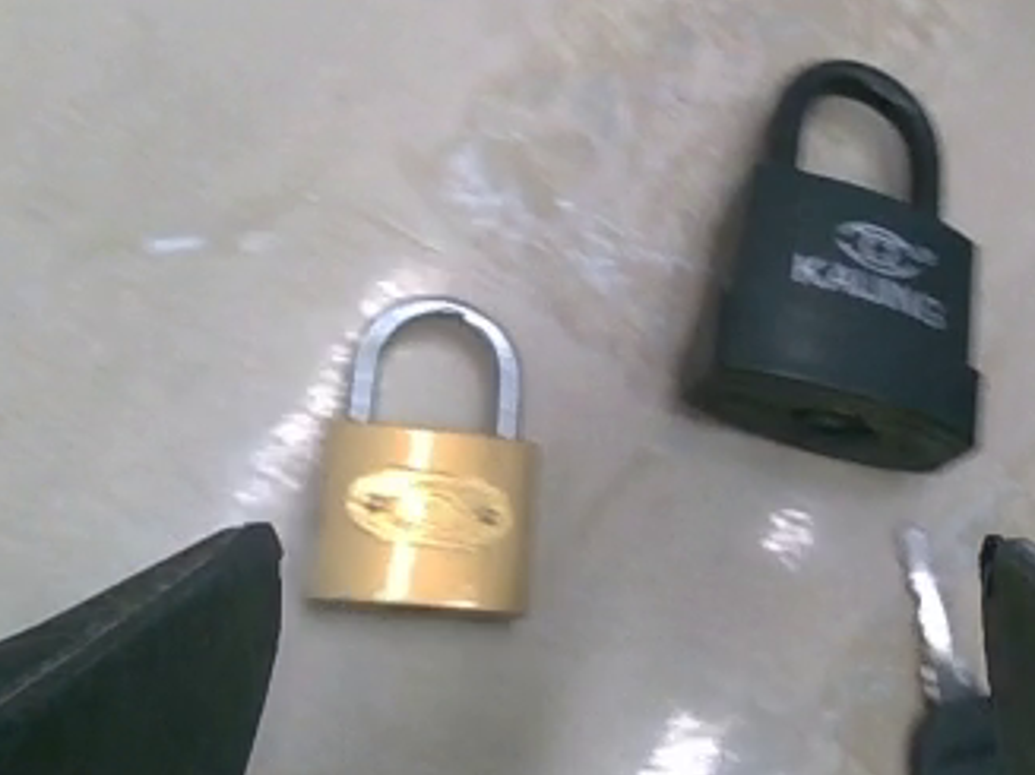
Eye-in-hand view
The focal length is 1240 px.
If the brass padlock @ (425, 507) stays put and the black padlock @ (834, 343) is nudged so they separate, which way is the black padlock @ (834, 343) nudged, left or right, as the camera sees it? right
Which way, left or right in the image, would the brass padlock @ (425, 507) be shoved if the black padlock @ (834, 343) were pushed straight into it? left
